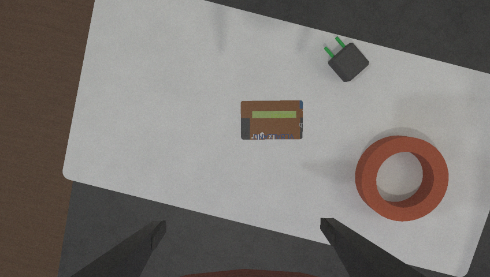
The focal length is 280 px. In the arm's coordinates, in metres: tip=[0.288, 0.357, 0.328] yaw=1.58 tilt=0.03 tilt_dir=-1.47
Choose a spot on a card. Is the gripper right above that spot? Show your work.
Card: pixel (271, 120)
Where the gripper would land: (247, 152)
Offset right in the picture ~ 0.035 m
Offset up in the picture ~ 0.045 m
Picture right, in the arm's axes = (cos(yaw), sin(yaw)) = (cos(1.58), sin(1.58)) = (-0.009, 1.000)
Picture up, in the arm's axes = (-sin(yaw), cos(yaw)) = (-1.000, -0.009)
Move = offset right * picture right + offset up * picture up = 0.035 * (-0.009, 1.000) + 0.045 * (-1.000, -0.009) = (-0.045, 0.035) m
Goal = tip + move = (0.288, 0.357) + (-0.045, 0.035) = (0.243, 0.392) m
Distance to move = sqrt((-0.045)**2 + 0.035**2) = 0.057 m
Lined up (within 0.02 m)? 0.057 >= 0.02, so no
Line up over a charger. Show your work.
Charger: pixel (347, 61)
Where the gripper would land: (247, 152)
Offset right in the picture ~ 0.130 m
Offset up in the picture ~ 0.120 m
Picture right, in the arm's axes = (cos(yaw), sin(yaw)) = (cos(1.58), sin(1.58)) = (-0.009, 1.000)
Picture up, in the arm's axes = (-sin(yaw), cos(yaw)) = (-1.000, -0.009)
Move = offset right * picture right + offset up * picture up = 0.130 * (-0.009, 1.000) + 0.120 * (-1.000, -0.009) = (-0.121, 0.129) m
Goal = tip + move = (0.288, 0.357) + (-0.121, 0.129) = (0.167, 0.486) m
Distance to move = sqrt((-0.121)**2 + 0.129**2) = 0.177 m
Lined up already (within 0.02 m)? 0.177 >= 0.02, so no
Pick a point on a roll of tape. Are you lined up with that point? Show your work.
Roll of tape: pixel (427, 186)
Where the gripper would land: (247, 152)
Offset right in the picture ~ 0.246 m
Offset up in the picture ~ -0.048 m
Picture right, in the arm's axes = (cos(yaw), sin(yaw)) = (cos(1.58), sin(1.58)) = (-0.009, 1.000)
Picture up, in the arm's axes = (-sin(yaw), cos(yaw)) = (-1.000, -0.009)
Move = offset right * picture right + offset up * picture up = 0.246 * (-0.009, 1.000) + (-0.048) * (-1.000, -0.009) = (0.046, 0.246) m
Goal = tip + move = (0.288, 0.357) + (0.046, 0.246) = (0.334, 0.603) m
Distance to move = sqrt(0.046**2 + 0.246**2) = 0.250 m
Lined up (within 0.02 m)? 0.250 >= 0.02, so no
